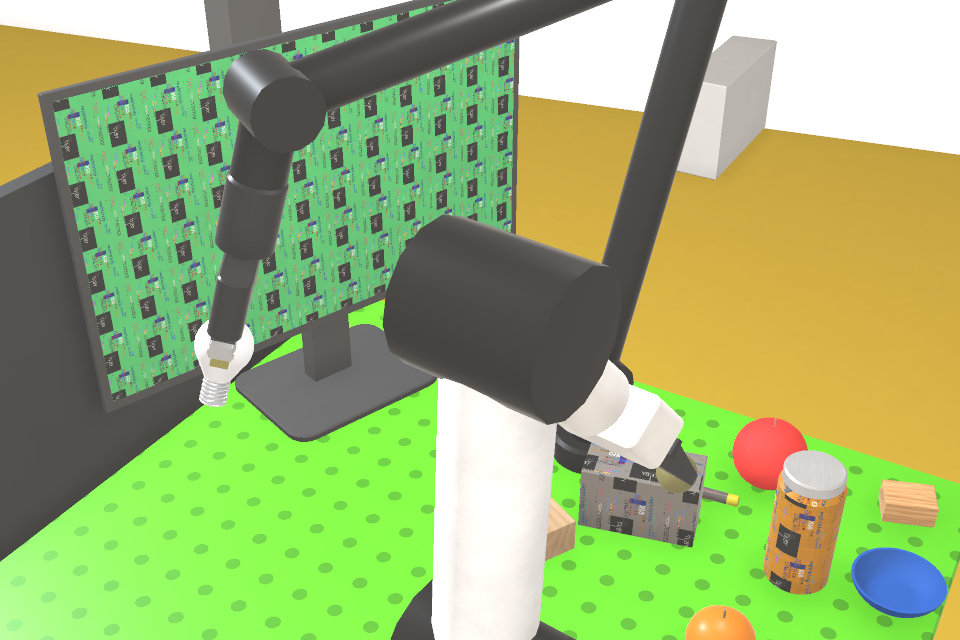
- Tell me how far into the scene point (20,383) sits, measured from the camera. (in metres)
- About 1.21 m
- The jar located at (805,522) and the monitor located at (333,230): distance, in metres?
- About 0.63 m
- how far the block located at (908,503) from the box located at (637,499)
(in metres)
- About 0.30 m
